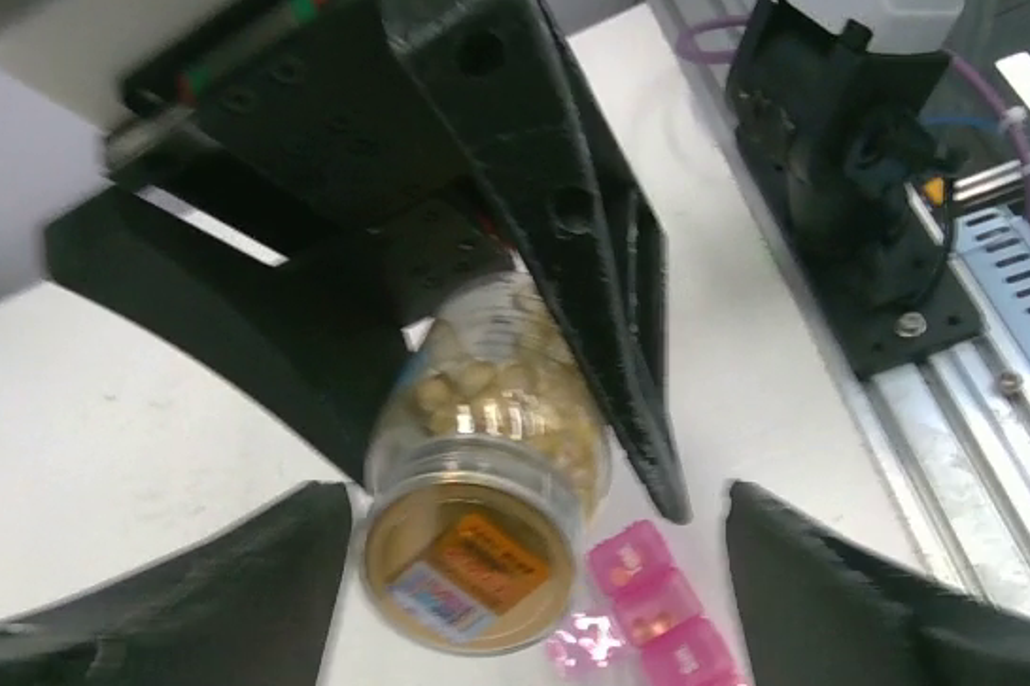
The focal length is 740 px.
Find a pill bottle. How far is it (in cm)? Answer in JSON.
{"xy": [488, 456], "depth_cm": 12.4}
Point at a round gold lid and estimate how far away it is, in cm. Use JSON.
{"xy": [467, 569], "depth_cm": 12.6}
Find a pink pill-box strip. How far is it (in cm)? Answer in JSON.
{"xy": [694, 679], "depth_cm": 33.9}
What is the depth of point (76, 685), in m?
0.062
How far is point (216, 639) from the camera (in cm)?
8.9
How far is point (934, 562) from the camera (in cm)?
34.8
